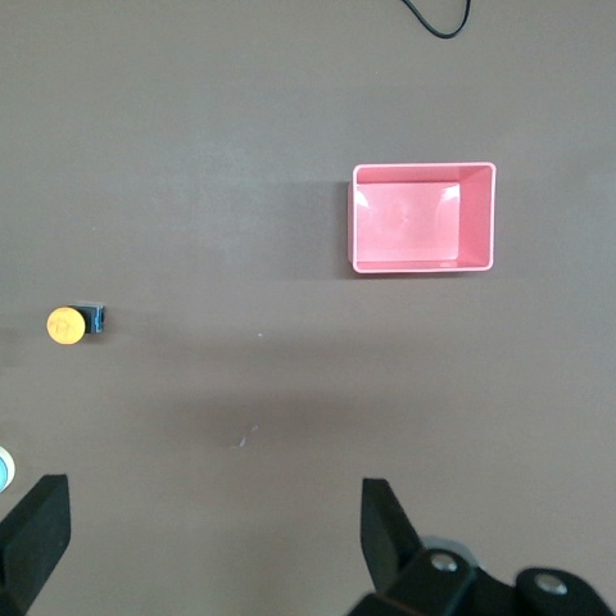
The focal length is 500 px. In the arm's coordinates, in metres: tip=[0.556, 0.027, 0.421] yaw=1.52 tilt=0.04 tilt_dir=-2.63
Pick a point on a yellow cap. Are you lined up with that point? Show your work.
Yellow cap: at (66, 324)
Going straight down, the gripper lands at: (248, 329)
Offset right in the picture ≈ -0.185 m
Offset up in the picture ≈ 0.018 m
Picture right, in the arm's axes = (cos(yaw), sin(yaw)) = (cos(1.52), sin(1.52)) = (0.051, 0.999)
Picture up, in the arm's axes = (-sin(yaw), cos(yaw)) = (-0.999, 0.051)
Move = offset right × picture right + offset up × picture up = -0.185 × (0.051, 0.999) + 0.018 × (-0.999, 0.051) = (-0.027, -0.184) m
New position = tip + move = (0.556, 0.027) + (-0.027, -0.184) = (0.529, -0.157) m
Distance to move = √((-0.027)² + (-0.184)²) = 0.186 m
Lined up (within 0.02 m)? 0.186 ≥ 0.02, so no
